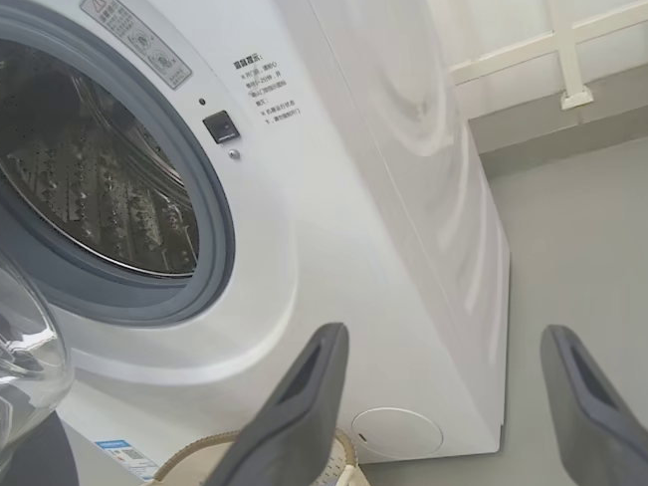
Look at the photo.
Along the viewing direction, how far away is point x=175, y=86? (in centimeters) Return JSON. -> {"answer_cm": 42.6}
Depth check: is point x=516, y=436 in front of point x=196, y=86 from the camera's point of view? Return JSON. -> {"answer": false}
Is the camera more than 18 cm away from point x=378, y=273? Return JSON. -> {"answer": true}
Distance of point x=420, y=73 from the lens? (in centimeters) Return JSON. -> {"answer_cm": 60.3}
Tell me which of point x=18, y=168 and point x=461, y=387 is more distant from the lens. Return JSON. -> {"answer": "point x=18, y=168"}
